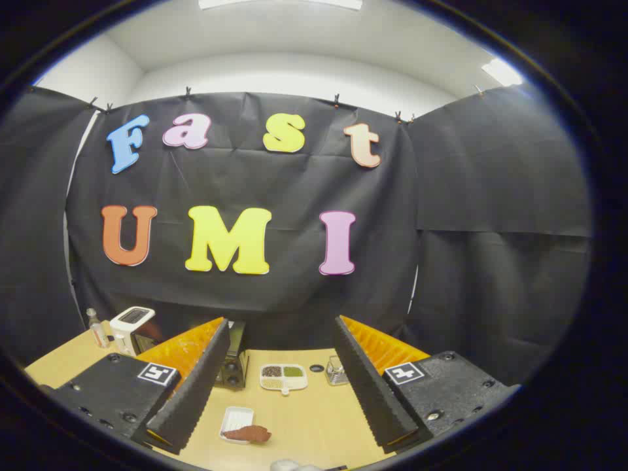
- depth from camera for the toaster oven located at (233, 356)
A: 3.2 in
B: 9.6 in
C: 16.5 in
D: 5.6 in
- C
- In three-dimensional space, how far apart are the toaster oven located at (233, 356) and point (313, 136)?
A: 27.0 in
B: 40.6 in
C: 61.1 in
- B
- How far away does point (203, 279) sit from the point where this was shot?
A: 16.5 in
B: 29.8 in
C: 9.1 in
D: 54.1 in
- B
